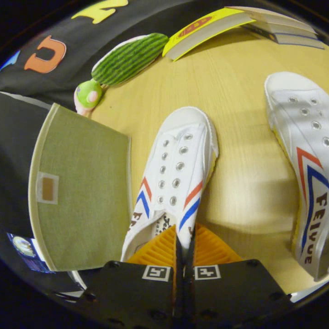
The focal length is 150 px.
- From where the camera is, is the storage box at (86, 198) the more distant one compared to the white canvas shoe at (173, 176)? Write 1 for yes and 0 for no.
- 1
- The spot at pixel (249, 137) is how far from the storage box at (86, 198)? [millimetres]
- 245 mm
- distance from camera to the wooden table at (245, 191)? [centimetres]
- 14.8 cm
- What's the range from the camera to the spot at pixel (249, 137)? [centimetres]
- 16.0 cm
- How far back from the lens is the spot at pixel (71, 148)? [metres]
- 0.198 m
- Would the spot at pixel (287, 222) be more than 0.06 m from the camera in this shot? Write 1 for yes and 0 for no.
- 1
